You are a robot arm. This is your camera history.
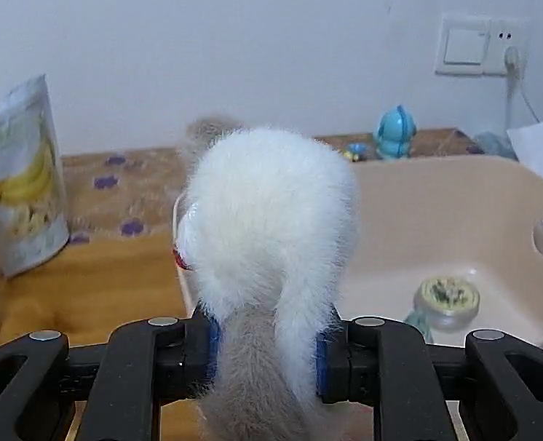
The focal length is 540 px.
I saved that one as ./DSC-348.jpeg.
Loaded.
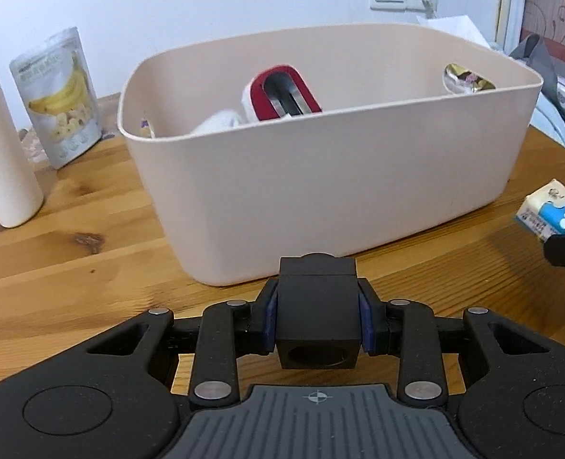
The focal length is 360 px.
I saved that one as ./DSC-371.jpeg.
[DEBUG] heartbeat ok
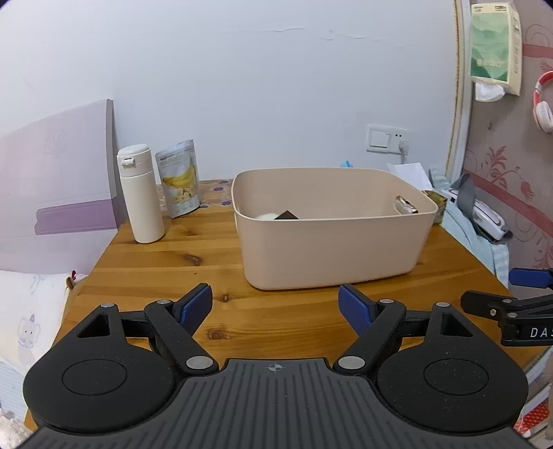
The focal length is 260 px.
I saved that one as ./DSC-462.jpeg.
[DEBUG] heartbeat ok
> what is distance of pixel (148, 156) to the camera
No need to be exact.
16 inches
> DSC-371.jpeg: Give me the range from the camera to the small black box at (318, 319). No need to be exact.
5 inches
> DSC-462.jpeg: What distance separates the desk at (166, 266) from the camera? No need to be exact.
16 inches
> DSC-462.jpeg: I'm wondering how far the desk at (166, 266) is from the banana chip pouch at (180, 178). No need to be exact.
9 inches
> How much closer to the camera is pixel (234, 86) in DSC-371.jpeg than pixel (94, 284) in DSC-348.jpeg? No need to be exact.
5 inches
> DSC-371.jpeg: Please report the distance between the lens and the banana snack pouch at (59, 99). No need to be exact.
14 inches
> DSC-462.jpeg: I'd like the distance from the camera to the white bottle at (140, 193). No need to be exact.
16 inches
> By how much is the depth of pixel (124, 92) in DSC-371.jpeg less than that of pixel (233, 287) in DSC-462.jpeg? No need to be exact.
6 inches
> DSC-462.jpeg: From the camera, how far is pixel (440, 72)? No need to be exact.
26 inches
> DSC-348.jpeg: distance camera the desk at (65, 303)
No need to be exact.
17 inches
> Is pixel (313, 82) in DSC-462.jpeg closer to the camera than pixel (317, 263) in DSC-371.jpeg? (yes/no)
no
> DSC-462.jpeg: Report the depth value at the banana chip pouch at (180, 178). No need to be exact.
21 inches
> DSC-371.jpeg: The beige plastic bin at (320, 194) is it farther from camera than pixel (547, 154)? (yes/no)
no
